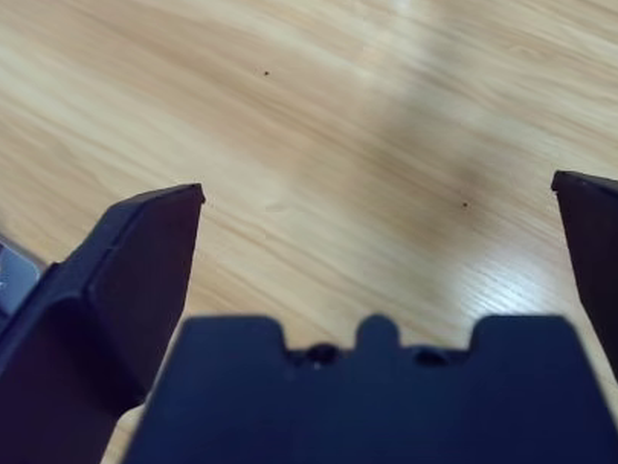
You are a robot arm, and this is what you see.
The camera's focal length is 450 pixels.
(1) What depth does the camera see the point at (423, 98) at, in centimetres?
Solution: 28.1 centimetres
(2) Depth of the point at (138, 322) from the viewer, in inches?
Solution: 3.6 inches
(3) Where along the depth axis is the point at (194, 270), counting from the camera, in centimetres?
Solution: 32.7 centimetres
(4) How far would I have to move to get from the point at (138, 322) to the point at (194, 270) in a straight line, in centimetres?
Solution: 24.0 centimetres
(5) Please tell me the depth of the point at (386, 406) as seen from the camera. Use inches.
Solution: 1.9 inches
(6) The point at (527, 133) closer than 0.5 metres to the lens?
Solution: yes
